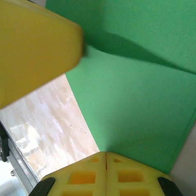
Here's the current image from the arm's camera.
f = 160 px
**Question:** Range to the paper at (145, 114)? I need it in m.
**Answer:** Along the camera's viewing axis, the paper at (145, 114) is 0.067 m out.

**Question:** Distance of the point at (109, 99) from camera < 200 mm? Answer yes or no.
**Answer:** yes

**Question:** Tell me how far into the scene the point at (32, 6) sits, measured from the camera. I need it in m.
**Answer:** In camera coordinates, the point at (32, 6) has a depth of 0.053 m.

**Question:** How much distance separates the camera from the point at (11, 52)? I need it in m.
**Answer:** The camera sees the point at (11, 52) at a depth of 0.047 m.

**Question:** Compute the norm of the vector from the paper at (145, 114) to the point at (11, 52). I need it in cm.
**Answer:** The distance separating the paper at (145, 114) and the point at (11, 52) is roughly 5.3 cm.

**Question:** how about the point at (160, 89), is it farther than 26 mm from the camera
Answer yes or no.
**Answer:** yes

